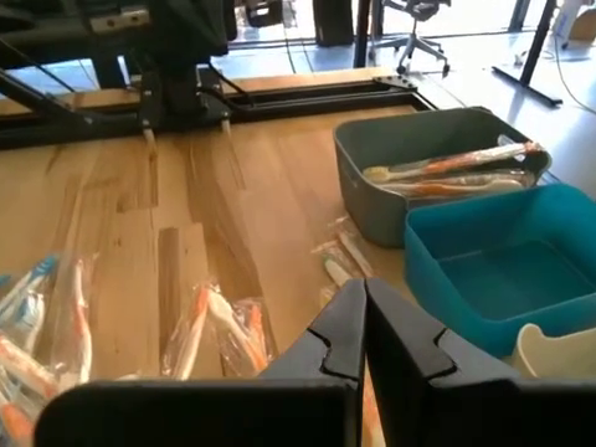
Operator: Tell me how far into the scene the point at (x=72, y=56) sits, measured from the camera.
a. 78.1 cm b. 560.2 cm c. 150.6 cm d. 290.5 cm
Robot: a
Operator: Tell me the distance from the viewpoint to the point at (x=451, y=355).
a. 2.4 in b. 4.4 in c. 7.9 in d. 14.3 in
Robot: a
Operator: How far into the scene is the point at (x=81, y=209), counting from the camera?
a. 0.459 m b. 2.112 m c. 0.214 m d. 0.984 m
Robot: a
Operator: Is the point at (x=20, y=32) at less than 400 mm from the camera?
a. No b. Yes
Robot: a
